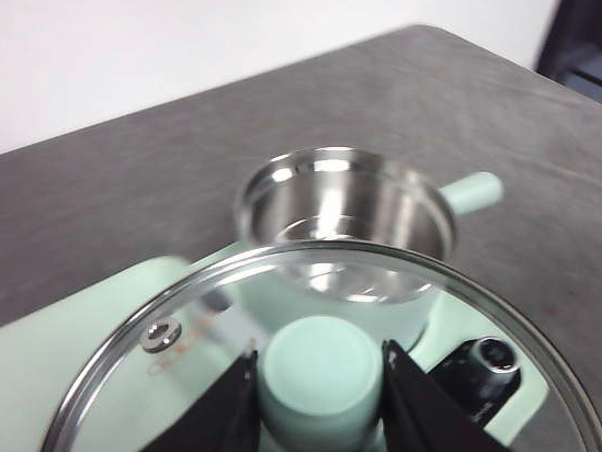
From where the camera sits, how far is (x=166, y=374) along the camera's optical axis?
176 millimetres

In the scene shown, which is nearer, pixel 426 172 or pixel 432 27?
pixel 426 172

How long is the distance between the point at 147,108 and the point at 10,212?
23.1 cm

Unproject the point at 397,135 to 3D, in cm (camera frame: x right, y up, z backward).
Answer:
(13.3, 12.4, -68.4)

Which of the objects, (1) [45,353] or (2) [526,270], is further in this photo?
(2) [526,270]

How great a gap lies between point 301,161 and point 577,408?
285 mm

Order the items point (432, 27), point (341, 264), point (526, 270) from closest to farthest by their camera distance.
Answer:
point (341, 264), point (526, 270), point (432, 27)

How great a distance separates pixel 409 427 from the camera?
0.088 m

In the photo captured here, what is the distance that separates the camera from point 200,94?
0.712 metres

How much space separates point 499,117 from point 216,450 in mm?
755

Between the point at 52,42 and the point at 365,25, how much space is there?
20.41 inches

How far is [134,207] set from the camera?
53.7 cm

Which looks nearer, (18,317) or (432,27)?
(18,317)

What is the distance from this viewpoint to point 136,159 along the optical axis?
0.597m

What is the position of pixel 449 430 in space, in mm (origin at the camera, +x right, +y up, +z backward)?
(24, -33, -79)

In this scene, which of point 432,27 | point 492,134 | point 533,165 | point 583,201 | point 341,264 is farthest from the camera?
point 432,27

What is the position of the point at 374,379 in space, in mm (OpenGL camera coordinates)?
(16, -33, -107)

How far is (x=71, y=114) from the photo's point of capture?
61.9cm

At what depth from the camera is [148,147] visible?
61.4 cm

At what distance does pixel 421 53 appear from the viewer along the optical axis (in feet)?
2.872

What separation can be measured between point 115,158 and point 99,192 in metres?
0.062

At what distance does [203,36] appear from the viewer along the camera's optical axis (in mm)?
677

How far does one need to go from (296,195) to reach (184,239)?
0.160m
